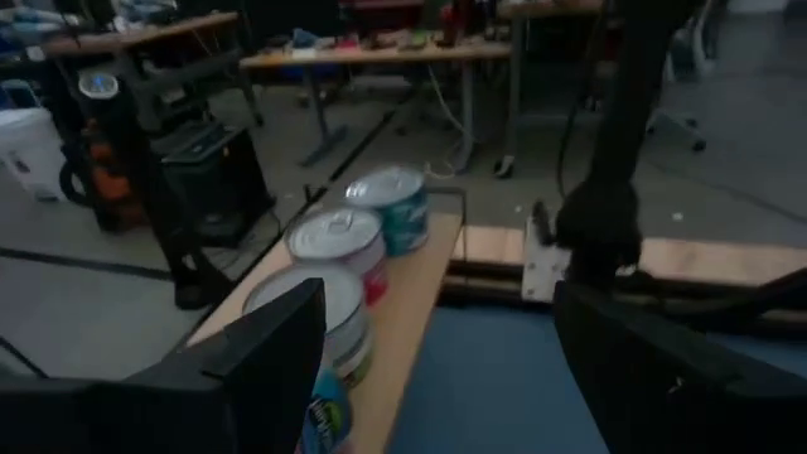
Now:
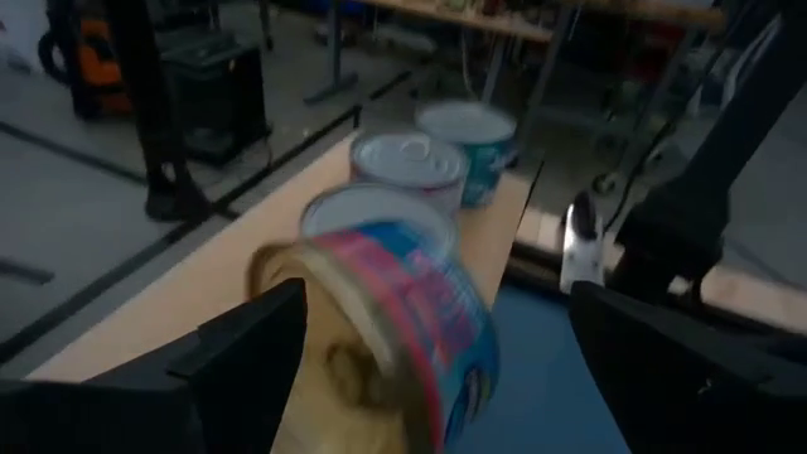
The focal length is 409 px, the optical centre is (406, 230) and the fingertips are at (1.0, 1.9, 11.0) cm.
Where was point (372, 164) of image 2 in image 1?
[304, 246]
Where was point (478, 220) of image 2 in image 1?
[414, 263]
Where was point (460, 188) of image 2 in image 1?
[379, 246]
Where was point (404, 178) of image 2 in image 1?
[328, 252]
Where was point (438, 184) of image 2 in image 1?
[353, 251]
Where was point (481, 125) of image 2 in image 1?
[396, 185]
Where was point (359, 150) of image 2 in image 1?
[293, 238]
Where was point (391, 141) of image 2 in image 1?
[319, 222]
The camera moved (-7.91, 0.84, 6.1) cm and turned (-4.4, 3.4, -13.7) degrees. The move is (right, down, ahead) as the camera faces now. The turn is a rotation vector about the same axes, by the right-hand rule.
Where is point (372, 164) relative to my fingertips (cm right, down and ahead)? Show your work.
Match in image 1: (304, 246)
Lens distortion: small
Without the rotation = (304, 246) rotated by (4.4, -3.4, 13.7) degrees = (281, 187)
Disparity in x = 281 - 372 = -91 px
Pixels from centre = 281 - 406 = -125 px
Depth = (focal length * move right - pixels from centre * move ahead) / disparity = (409 * (-7.91) - (-125) * 6.1) / (-91) = (-3235.19 - (-762.5)) / (-91) = -2472.69 / (-91) = 27.2 cm
Right of the camera = (x - centre x) * depth / focal length = (372 - 406) * 27.2 / 409 = -2.3 cm
Down from the camera = (y - centre y) * depth / focal length = (164 - 230) * 27.2 / 409 = -4.4 cm
From the fingertips = (right, down, depth) - fingertips = (-2.3, -4.4, 27.2) - (1.0, 1.9, 11.0) = (-3.3, -6.3, 16.2) cm
Between the fingers? no
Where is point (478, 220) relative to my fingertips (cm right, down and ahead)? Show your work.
Match in image 1: (414, 263)
Lens distortion: small
Without the rotation = (414, 263) rotated by (4.4, -3.4, 13.7) degrees = (386, 230)
Disparity in x = 386 - 478 = -92 px
Pixels from centre = 386 - 406 = -20 px
Depth = (focal length * move right - pixels from centre * move ahead) / disparity = (409 * (-7.91) - (-20) * 6.1) / (-92) = (-3235.19 - (-122)) / (-92) = -3113.19 / (-92) = 33.8 cm
Right of the camera = (x - centre x) * depth / focal length = (478 - 406) * 33.8 / 409 = 6.0 cm
Down from the camera = (y - centre y) * depth / focal length = (220 - 230) * 33.8 / 409 = -0.8 cm
From the fingertips = (right, down, depth) - fingertips = (6.0, -0.8, 33.8) - (1.0, 1.9, 11.0) = (5.0, -2.7, 22.8) cm
Between the fingers? no
